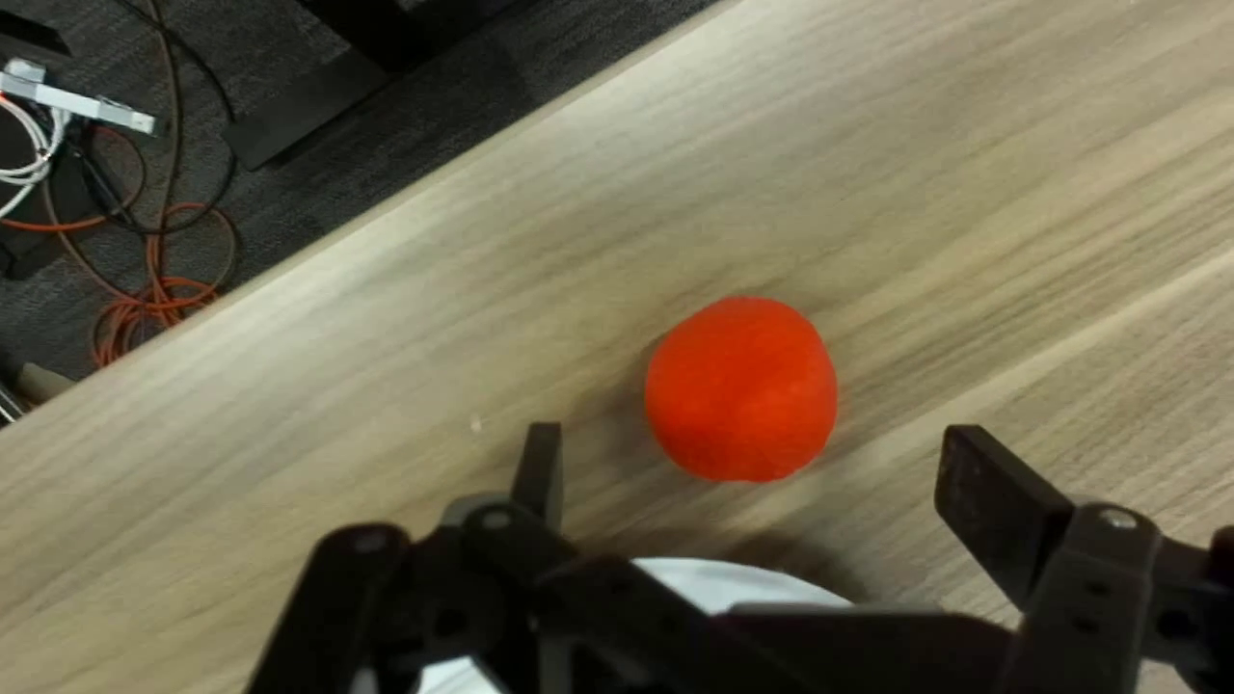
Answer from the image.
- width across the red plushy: 4.3 centimeters.
